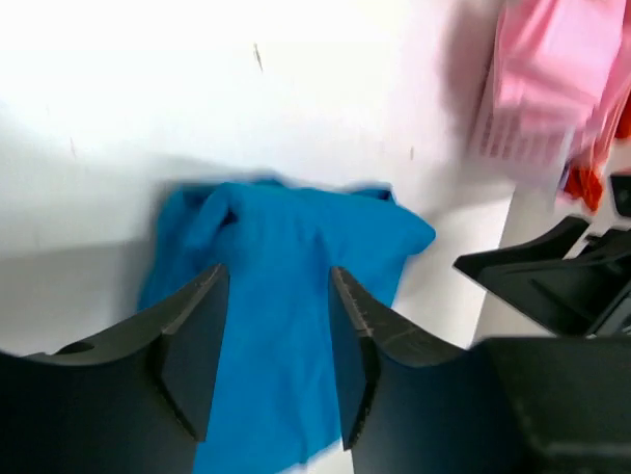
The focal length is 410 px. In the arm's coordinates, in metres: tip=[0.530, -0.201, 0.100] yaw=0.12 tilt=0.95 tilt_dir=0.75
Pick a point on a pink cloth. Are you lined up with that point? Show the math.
Pink cloth: at (548, 57)
Spot straight below the gripper: (153, 219)
Offset right in the image ~ 0.286 m
Offset up in the image ~ 0.076 m
Image right, in the arm's axes = (cos(yaw), sin(yaw)) = (cos(0.12), sin(0.12)) = (0.993, 0.120)
Image up, in the arm's axes = (-sin(yaw), cos(yaw)) = (-0.120, 0.993)
Move = offset right * image right + offset up * image up = 0.286 * (0.993, 0.120) + 0.076 * (-0.120, 0.993) = (0.275, 0.110) m
Goal = tip + move = (0.530, -0.201) + (0.275, 0.110) = (0.805, -0.091) m
Length of the move = sqrt(0.275**2 + 0.110**2) = 0.296 m
Lined up (within 0.02 m)? 0.296 >= 0.02, so no
